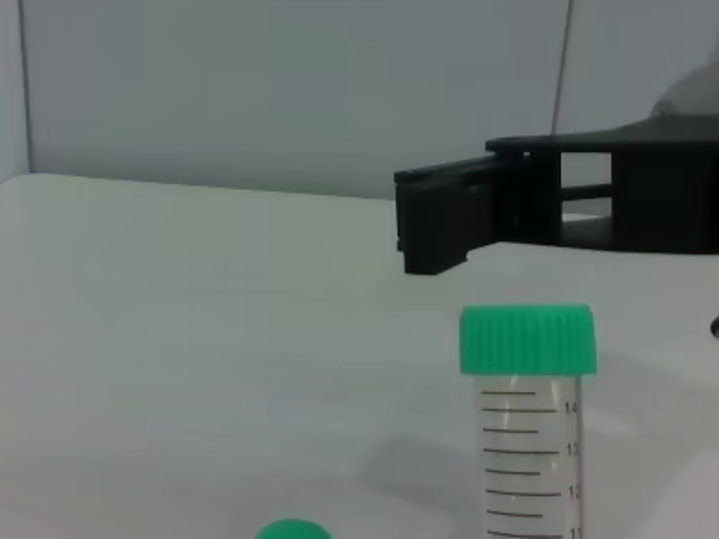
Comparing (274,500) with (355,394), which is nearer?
(274,500)

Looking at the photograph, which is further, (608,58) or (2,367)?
(608,58)

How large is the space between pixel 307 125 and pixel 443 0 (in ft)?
0.417

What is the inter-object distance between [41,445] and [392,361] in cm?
19.2

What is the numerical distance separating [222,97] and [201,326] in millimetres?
228

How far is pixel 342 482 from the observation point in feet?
1.656

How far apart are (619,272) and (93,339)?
33.2 cm

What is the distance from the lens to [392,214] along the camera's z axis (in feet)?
2.596

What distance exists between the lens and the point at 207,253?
0.711 meters

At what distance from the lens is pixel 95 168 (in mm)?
823

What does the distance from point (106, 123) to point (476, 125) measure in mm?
264

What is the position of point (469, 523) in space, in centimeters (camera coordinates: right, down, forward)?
(4.5, 10.7, 48.8)

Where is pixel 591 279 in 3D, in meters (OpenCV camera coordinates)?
(0.142, 0.006, 0.718)

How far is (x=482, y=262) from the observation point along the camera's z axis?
2.394 ft

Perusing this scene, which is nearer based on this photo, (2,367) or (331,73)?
(2,367)

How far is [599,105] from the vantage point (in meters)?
0.787

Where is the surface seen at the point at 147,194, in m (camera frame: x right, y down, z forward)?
(-0.150, -0.054, 0.794)

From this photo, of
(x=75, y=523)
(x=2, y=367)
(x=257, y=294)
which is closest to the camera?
(x=75, y=523)

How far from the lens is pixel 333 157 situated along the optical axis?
2.659ft

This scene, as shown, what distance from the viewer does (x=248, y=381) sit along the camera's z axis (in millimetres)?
575

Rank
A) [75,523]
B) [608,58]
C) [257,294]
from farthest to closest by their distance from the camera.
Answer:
[608,58]
[257,294]
[75,523]

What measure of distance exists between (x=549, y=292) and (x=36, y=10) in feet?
1.296

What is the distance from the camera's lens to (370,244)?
742mm
